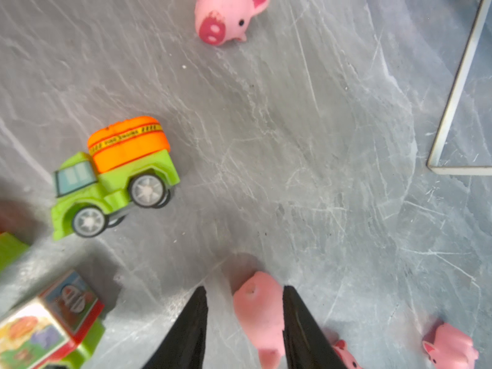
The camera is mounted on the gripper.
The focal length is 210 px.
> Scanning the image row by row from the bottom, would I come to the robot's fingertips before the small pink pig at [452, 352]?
no
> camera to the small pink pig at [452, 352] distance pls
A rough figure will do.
about 19 centimeters
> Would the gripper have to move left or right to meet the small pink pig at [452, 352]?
right
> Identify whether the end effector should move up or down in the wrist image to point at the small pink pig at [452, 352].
down
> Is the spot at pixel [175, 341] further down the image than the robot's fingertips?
yes
